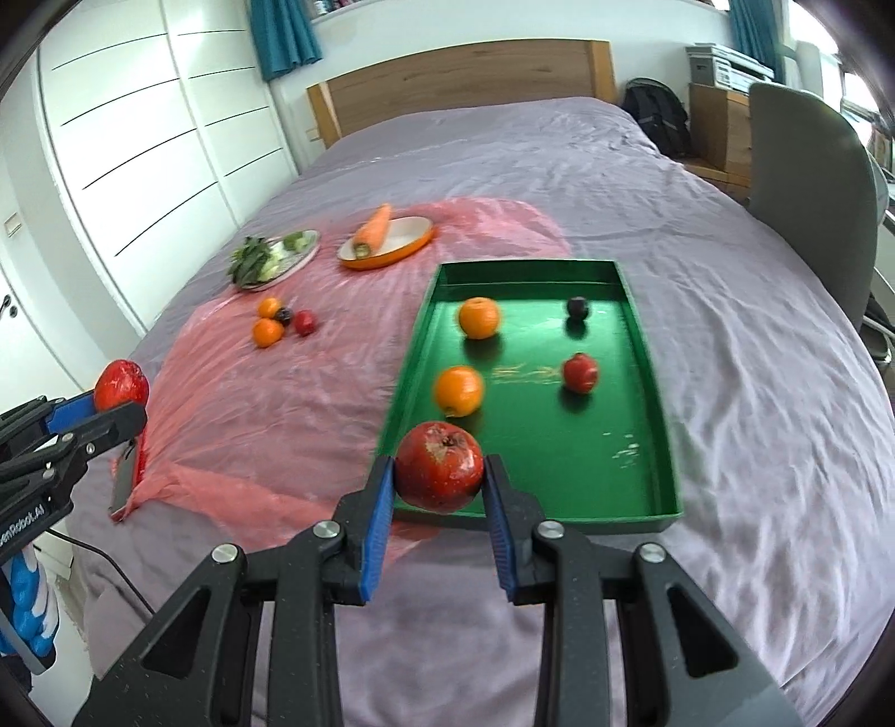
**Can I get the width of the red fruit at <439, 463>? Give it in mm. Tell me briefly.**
It measures about 30 mm.

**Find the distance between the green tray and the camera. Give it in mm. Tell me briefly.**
Maybe 240 mm.

